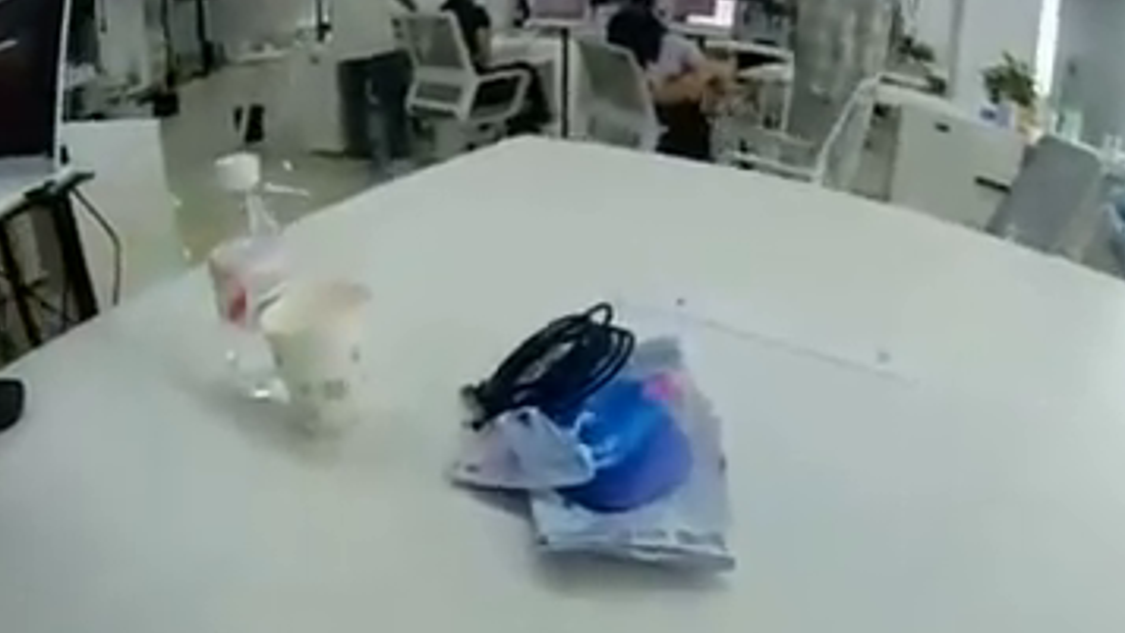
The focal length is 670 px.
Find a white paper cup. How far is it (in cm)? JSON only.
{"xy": [313, 329], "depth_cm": 39.4}
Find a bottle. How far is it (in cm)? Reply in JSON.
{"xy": [250, 266], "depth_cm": 42.5}
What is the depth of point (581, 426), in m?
0.404
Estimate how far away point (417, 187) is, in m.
0.934
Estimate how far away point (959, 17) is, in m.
3.675
